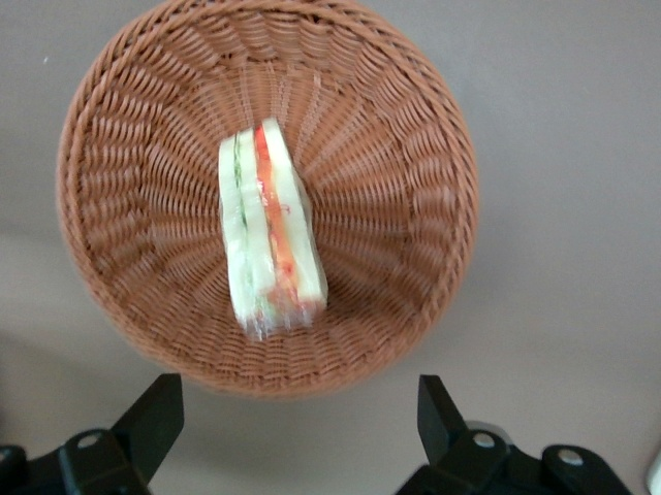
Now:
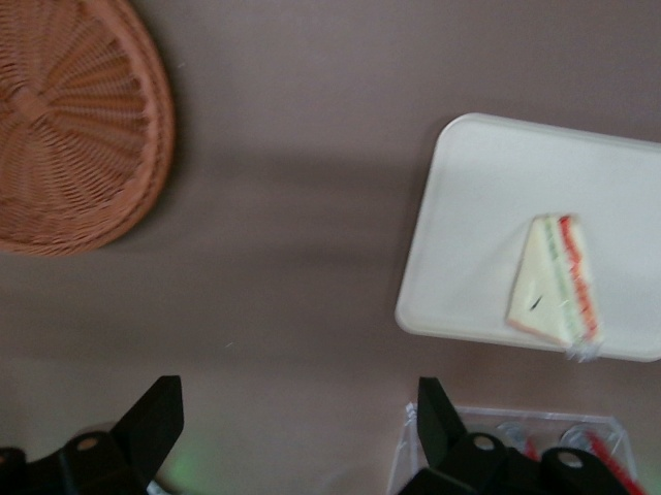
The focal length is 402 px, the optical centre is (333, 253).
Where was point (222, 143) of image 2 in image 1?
[487, 270]
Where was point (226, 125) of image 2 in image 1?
[499, 249]
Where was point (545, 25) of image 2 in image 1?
out of view
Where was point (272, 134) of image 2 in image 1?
[551, 265]
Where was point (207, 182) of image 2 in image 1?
[454, 311]
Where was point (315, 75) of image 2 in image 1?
[624, 203]
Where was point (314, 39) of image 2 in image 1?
[635, 162]
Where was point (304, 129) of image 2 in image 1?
[592, 262]
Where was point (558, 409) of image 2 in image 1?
out of view
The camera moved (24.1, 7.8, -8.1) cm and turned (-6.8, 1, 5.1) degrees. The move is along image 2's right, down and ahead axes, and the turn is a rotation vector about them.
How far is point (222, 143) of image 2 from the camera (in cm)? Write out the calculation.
Match in image 1: (487, 270)
Lens distortion: small
With the camera's turn undone = (487, 270) rotated by (6.8, -1, -5.1) degrees = (478, 209)
Parallax in x = 478 - 222 = 256 px
Pixels from centre = 478 - 333 = 145 px
Depth = (focal length · move right - pixels from centre · move ahead) / parallax = (402 · 24.1 - 145 · (-8.1)) / 256 = (9688.2 - (-1174.5)) / 256 = 10862.7 / 256 = 42.4 cm
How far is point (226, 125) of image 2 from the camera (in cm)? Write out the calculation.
Match in image 1: (499, 249)
Lens distortion: small
With the camera's turn undone = (499, 249) rotated by (6.8, -1, -5.1) degrees = (489, 187)
Parallax in x = 489 - 226 = 263 px
Pixels from centre = 489 - 333 = 156 px
Depth = (focal length · move right - pixels from centre · move ahead) / parallax = (402 · 24.1 - 156 · (-8.1)) / 263 = (9688.2 - (-1263.6)) / 263 = 10951.8 / 263 = 41.6 cm
